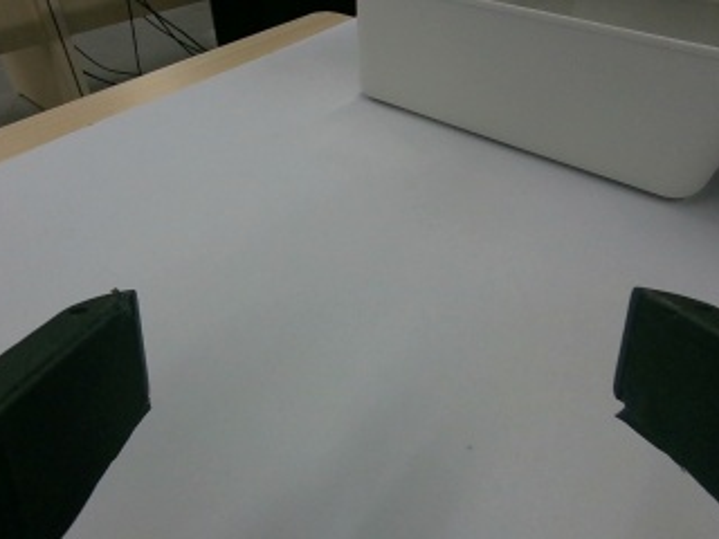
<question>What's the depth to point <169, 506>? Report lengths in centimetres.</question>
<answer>It's roughly 18 centimetres from the lens.</answer>
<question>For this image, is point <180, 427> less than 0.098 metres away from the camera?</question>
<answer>No</answer>
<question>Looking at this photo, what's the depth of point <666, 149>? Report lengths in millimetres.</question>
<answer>Estimated at 302 millimetres.</answer>
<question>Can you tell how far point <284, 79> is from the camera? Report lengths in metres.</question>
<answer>I'd say 0.45 metres.</answer>
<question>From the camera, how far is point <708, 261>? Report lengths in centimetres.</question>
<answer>It's about 29 centimetres away.</answer>
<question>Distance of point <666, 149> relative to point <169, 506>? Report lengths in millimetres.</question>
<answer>328 millimetres or so.</answer>
